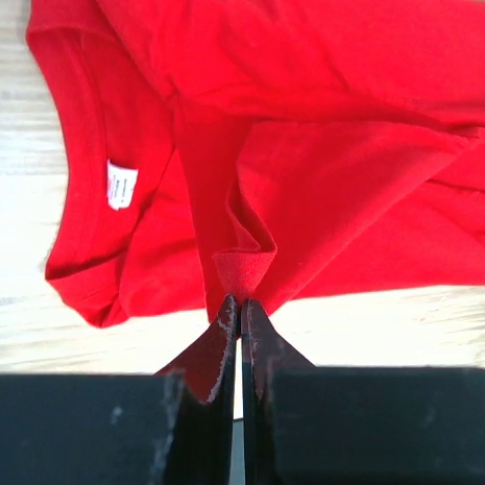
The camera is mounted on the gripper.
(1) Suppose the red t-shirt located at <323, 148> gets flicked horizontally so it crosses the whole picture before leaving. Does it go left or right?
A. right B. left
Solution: B. left
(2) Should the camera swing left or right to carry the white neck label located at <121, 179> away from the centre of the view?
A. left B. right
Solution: B. right
